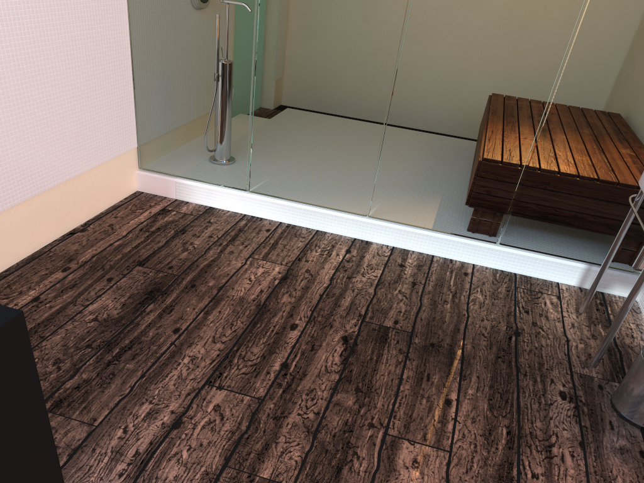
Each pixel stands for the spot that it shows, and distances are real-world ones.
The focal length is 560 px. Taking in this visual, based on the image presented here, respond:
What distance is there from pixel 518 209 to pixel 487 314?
0.58 meters

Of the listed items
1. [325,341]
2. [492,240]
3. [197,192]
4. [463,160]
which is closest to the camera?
[325,341]

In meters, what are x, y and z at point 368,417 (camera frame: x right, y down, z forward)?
(0.16, 0.52, 1.88)

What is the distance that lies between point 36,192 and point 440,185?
1.87 m

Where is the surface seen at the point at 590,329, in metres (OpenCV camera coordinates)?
(1.20, 0.29, 2.48)

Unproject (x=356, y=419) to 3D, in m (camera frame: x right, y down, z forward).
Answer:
(0.12, 0.52, 1.87)

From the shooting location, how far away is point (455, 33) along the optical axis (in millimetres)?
2402

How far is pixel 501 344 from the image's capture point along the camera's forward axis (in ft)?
7.58

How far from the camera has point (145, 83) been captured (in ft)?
9.58

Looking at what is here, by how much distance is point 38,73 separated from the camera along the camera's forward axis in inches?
90.3

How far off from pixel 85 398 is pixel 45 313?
0.53m

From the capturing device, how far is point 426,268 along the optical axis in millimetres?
2801

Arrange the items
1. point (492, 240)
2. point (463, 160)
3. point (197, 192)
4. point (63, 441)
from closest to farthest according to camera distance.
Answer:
point (63, 441)
point (463, 160)
point (492, 240)
point (197, 192)

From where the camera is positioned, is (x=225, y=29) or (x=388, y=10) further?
(x=225, y=29)

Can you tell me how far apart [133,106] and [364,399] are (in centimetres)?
204

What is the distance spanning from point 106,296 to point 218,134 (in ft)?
3.60

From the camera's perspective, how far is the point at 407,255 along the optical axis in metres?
2.91

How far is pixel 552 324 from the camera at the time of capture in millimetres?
2481

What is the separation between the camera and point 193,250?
2.71m

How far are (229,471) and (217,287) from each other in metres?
0.98

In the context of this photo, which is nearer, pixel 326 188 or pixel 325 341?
pixel 325 341

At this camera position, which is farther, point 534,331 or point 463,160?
point 463,160

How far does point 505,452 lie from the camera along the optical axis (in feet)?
5.97
